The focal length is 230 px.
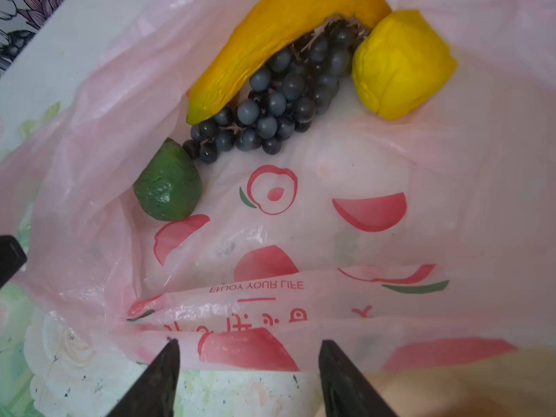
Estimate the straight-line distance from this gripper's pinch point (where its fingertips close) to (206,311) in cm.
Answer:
8.2

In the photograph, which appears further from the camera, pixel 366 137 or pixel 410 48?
pixel 366 137

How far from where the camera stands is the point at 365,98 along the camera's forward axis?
0.216 m

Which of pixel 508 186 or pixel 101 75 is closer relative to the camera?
pixel 101 75

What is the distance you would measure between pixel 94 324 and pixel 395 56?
31.6cm

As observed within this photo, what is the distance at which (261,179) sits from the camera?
22.5 centimetres

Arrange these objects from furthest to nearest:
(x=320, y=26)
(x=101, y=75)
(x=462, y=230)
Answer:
(x=462, y=230) → (x=320, y=26) → (x=101, y=75)

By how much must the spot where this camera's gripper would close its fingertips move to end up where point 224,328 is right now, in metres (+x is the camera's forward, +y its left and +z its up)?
(0.063, 0.027, -0.023)

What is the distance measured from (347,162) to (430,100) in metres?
0.092

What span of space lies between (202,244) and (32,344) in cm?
18.6

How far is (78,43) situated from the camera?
27.5 centimetres

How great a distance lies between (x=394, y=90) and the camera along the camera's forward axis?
196mm

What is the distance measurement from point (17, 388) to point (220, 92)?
0.311 m

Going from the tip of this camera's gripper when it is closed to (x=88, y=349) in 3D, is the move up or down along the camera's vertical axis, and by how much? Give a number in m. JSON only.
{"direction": "down", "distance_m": 0.066}

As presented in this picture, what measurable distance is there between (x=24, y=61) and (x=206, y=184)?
302 millimetres

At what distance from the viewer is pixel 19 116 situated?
255 mm

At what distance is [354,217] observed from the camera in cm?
21.6

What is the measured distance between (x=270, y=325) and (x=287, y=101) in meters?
0.161

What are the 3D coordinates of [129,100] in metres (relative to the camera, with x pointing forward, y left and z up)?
(0.142, 0.096, 0.065)

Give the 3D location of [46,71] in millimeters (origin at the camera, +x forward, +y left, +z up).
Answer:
(266, 291, 161)

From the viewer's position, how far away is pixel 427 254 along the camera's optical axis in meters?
0.208

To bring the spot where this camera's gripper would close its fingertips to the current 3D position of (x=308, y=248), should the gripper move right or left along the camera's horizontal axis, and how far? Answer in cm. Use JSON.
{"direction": "right", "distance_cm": 3.6}

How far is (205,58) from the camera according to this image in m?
0.159

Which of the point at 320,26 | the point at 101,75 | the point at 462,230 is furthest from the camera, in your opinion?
the point at 462,230

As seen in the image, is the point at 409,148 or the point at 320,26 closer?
the point at 320,26

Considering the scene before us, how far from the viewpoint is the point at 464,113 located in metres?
0.234

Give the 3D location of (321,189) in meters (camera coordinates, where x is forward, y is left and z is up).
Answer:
(0.222, -0.038, 0.016)
